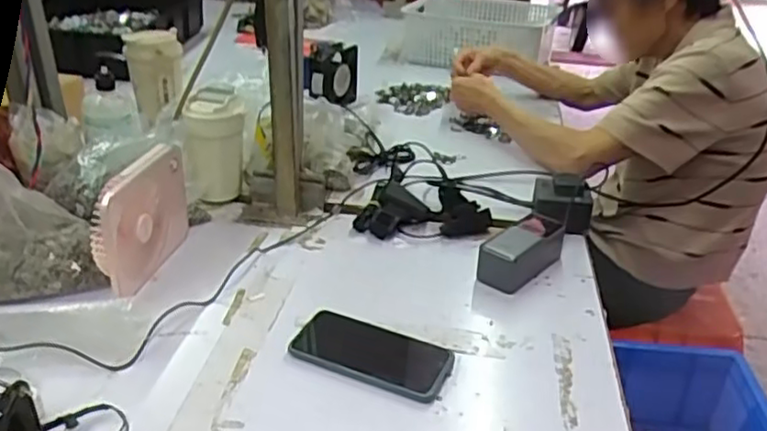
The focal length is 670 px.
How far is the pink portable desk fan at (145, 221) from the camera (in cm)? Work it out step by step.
Edge pixels: (183, 163), (94, 262)
Actual span across the view ≈ 15.7 cm
Span in the image = √((183 − 94)² + (262 − 163)²) = 133 px
Distance from the camera = focal length × actual span ÷ span in the image = 670 × 15.7 ÷ 133 = 79.1 cm
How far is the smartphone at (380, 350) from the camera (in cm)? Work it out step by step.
Edge pixels: (299, 331), (445, 380)
Actual span across the view ≈ 15.9 cm
Span in the image = √((445 − 299)² + (380 − 331)²) = 154 px
Distance from the camera = focal length × actual span ÷ span in the image = 670 × 15.9 ÷ 154 = 69.2 cm
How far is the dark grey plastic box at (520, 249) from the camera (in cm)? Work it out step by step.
Edge pixels: (480, 282), (559, 222)
Actual span across the view ≈ 12.3 cm
Span in the image = √((559 − 480)² + (282 − 222)²) = 99 px
Distance from the camera = focal length × actual span ÷ span in the image = 670 × 12.3 ÷ 99 = 83.2 cm
